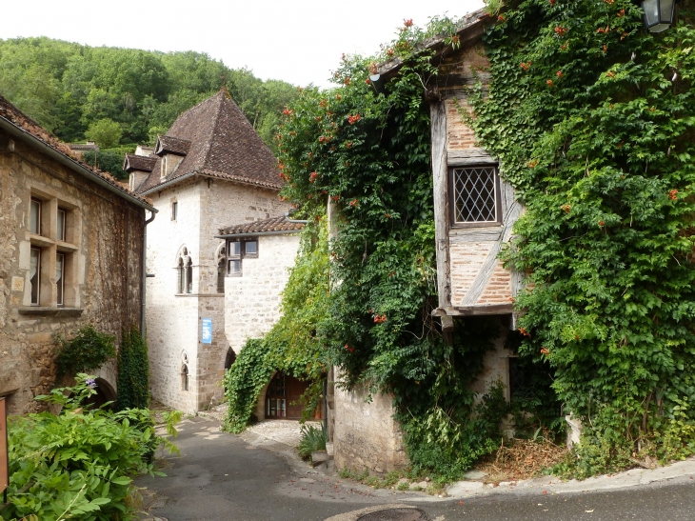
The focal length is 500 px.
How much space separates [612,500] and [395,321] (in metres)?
3.28

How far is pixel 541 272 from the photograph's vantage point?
20.9 feet

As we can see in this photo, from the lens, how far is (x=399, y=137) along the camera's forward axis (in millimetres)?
7496

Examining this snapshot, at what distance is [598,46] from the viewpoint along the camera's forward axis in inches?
238

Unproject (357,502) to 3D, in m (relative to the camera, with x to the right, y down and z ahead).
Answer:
(0.14, 3.32, 6.89)

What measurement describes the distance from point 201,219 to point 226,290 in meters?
3.18

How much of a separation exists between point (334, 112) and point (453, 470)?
17.8 feet

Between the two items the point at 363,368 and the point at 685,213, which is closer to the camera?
the point at 685,213

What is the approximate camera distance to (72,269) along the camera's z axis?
8250 millimetres

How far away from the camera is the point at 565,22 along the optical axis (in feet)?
19.9

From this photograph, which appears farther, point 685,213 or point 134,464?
point 685,213

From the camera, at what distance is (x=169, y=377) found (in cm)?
1855

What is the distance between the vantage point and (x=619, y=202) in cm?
602

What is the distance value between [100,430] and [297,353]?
6715mm

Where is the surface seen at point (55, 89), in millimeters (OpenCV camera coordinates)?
(-22076, -12965, 37906)

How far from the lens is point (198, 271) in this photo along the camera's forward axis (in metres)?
17.7

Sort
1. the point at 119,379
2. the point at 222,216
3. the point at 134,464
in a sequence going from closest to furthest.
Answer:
the point at 134,464
the point at 119,379
the point at 222,216

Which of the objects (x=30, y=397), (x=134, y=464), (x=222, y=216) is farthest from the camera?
(x=222, y=216)

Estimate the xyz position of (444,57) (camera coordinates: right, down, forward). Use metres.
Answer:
(1.36, -2.84, 7.03)

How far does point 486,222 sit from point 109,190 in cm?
698

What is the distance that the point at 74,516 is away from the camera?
10.8ft

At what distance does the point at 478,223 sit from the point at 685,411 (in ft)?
10.8

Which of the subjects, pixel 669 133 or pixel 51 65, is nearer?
pixel 669 133
